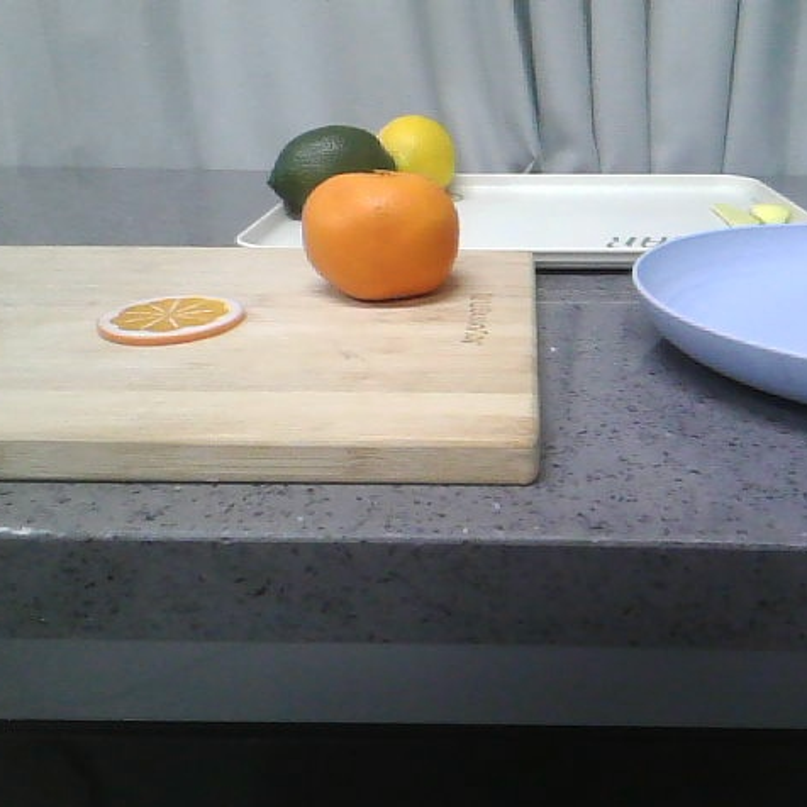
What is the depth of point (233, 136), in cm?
84.0
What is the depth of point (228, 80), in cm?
81.9
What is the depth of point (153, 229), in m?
0.863
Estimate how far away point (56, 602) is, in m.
0.256
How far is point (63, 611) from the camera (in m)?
0.257
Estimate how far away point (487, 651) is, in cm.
28.6
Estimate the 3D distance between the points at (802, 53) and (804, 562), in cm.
71.0
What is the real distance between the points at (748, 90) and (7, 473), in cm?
73.0
